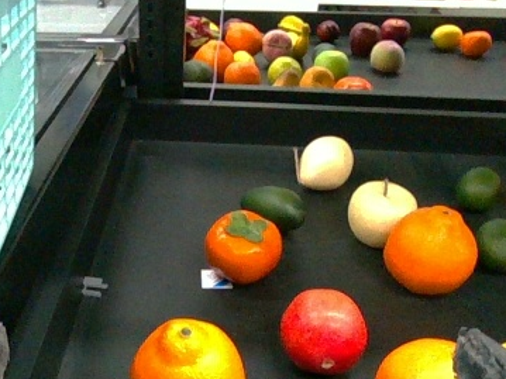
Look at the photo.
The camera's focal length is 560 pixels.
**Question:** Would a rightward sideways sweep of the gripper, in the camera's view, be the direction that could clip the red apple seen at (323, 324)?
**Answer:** yes

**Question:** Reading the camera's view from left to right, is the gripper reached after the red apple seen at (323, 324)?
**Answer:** no

